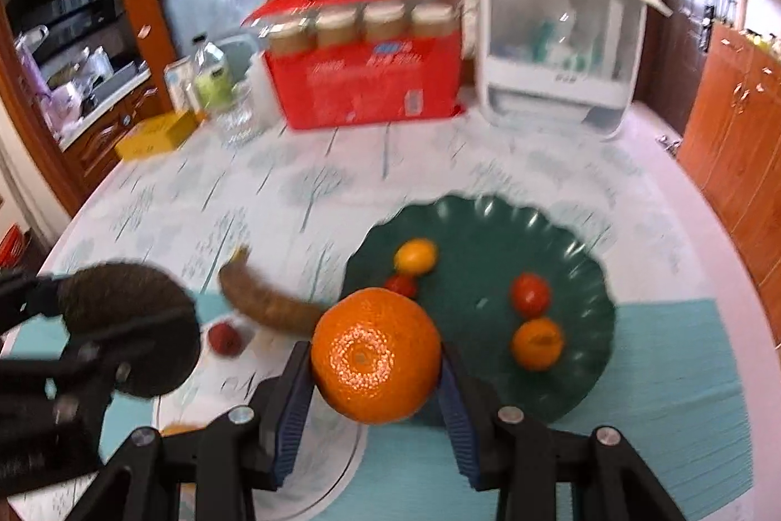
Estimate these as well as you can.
**hey which is further back, the orange seen at 376,357 or the table seen at 652,379
Return JSON.**
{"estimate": "table"}

**Is the breadth of the orange seen at 376,357 smaller than 3 inches? Return JSON.**
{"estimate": true}

